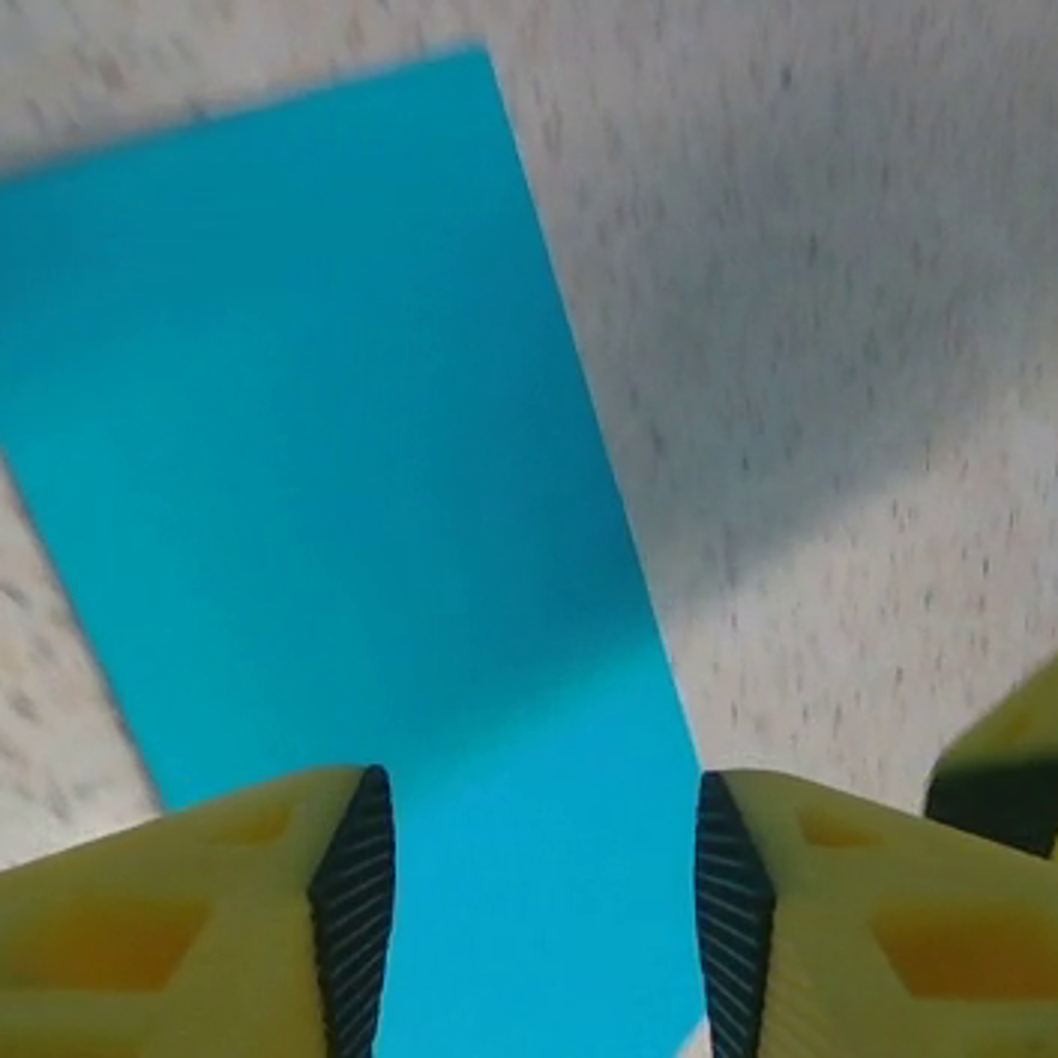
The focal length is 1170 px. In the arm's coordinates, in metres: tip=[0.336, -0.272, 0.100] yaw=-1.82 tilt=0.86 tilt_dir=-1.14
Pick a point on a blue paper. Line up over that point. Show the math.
Blue paper: pixel (265, 346)
Going straight down, the gripper lands at: (114, 659)
Offset right in the image: about 0.022 m
Offset up in the image: about 0.044 m
Image right, in the arm's axes = (cos(yaw), sin(yaw)) = (cos(-1.82), sin(-1.82)) = (-0.247, -0.969)
Image up, in the arm's axes = (-sin(yaw), cos(yaw)) = (0.969, -0.247)
Move = offset right * image right + offset up * image up = 0.022 * (-0.247, -0.969) + 0.044 * (0.969, -0.247) = (0.037, -0.032) m
New position = tip + move = (0.336, -0.272) + (0.037, -0.032) = (0.373, -0.304) m
Distance to move = sqrt(0.037^2 + (-0.032)^2) = 0.049 m
Lined up before the move (within 0.02 m)? 0.049 >= 0.02, so no
